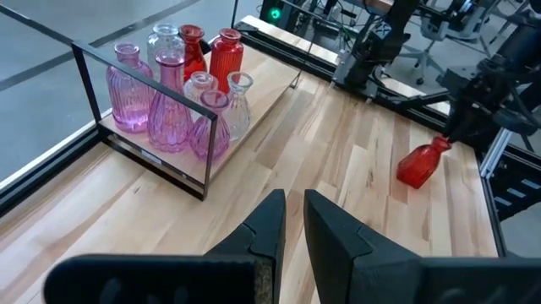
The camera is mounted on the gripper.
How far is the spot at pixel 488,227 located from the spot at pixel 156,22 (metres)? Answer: Looks like 2.720 metres.
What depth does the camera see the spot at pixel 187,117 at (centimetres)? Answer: Estimated at 39.6 centimetres.
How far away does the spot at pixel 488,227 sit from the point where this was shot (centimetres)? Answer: 54.8 centimetres.
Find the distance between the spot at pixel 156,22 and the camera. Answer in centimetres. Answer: The spot at pixel 156,22 sits about 241.9 centimetres away.
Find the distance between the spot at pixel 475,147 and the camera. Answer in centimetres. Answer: The spot at pixel 475,147 sits about 72.1 centimetres away.
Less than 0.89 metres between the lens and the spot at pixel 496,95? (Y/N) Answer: Y.
